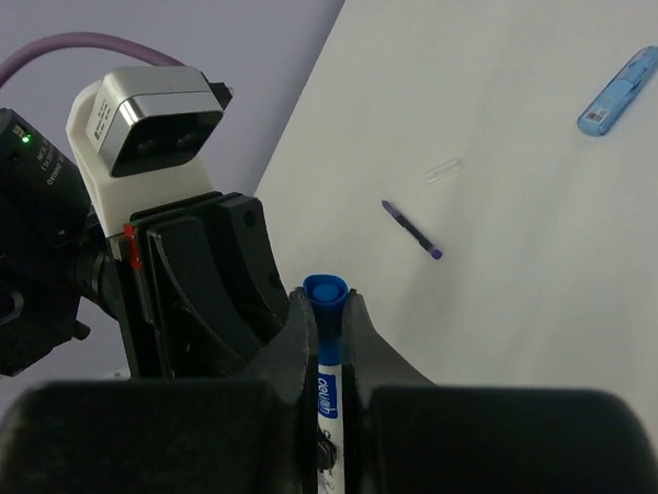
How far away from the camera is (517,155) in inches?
16.22

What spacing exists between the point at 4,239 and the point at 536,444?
250 millimetres

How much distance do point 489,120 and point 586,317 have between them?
23.4 cm

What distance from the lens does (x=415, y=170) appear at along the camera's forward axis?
49.9 centimetres

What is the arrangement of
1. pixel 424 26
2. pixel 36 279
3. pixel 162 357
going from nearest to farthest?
1. pixel 162 357
2. pixel 36 279
3. pixel 424 26

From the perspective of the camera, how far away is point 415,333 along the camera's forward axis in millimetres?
412

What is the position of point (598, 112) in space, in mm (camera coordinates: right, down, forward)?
(229, -114, 358)

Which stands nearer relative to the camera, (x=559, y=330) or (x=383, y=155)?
(x=559, y=330)

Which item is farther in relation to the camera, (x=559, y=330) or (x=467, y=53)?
(x=467, y=53)

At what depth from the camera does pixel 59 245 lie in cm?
22.7

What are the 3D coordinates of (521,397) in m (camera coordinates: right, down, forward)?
(0.015, 0.012, 0.033)

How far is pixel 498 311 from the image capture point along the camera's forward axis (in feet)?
1.19

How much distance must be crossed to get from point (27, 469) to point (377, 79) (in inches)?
25.76

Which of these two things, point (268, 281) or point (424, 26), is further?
point (424, 26)

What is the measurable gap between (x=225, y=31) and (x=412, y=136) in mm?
388

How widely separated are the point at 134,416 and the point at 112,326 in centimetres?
71.7

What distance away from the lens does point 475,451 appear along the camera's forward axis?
0.03 meters

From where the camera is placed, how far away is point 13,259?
219 mm

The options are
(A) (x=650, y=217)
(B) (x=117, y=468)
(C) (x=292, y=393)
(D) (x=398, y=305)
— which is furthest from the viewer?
(D) (x=398, y=305)

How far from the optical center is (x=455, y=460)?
0.102 ft

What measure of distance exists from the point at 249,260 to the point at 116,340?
574 millimetres

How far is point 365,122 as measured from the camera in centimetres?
60.4

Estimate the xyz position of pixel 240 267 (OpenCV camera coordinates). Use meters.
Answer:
(-0.041, 0.009, 0.201)
